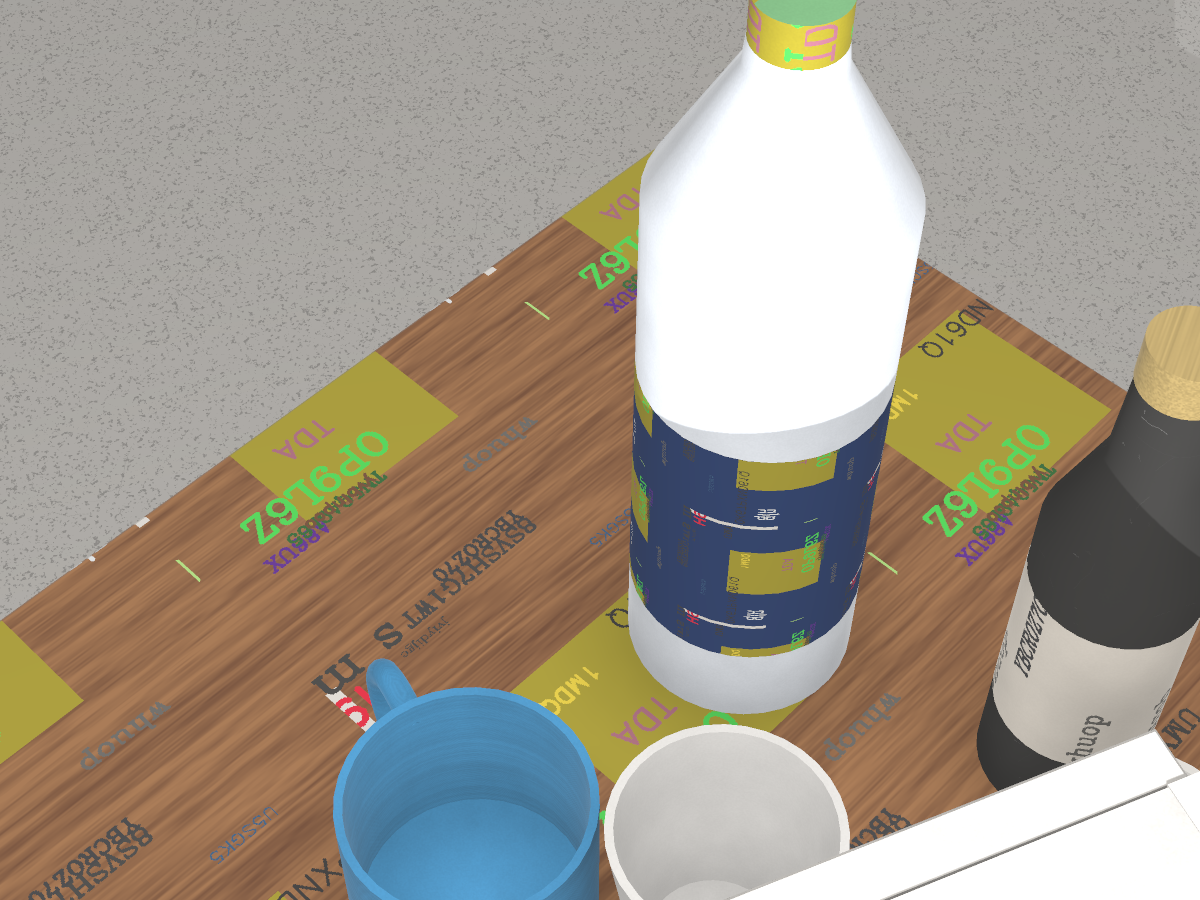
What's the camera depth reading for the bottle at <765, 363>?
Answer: ~24.7 inches
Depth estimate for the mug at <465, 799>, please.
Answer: ~29.8 inches
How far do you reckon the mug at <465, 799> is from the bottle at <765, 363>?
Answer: ~8.9 inches
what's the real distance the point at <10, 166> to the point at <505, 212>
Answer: ~18.1 inches
